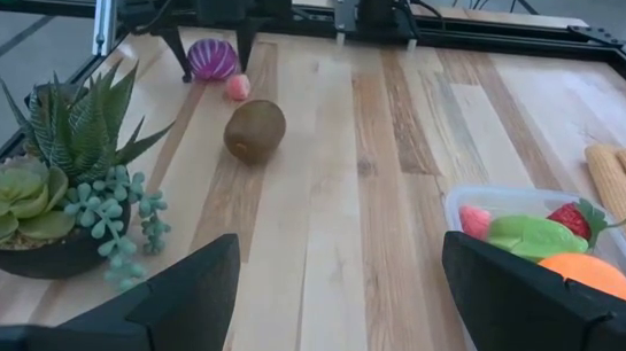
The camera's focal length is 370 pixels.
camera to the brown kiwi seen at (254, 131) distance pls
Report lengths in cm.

33.2 centimetres.

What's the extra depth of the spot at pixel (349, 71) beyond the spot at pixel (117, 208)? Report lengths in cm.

27.6 centimetres.

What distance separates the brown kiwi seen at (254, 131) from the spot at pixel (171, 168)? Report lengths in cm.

8.7 centimetres.

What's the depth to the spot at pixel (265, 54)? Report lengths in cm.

52.0 centimetres.

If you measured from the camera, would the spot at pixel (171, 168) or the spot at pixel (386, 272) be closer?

The spot at pixel (386, 272).

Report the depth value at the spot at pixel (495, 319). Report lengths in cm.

8.1 centimetres.

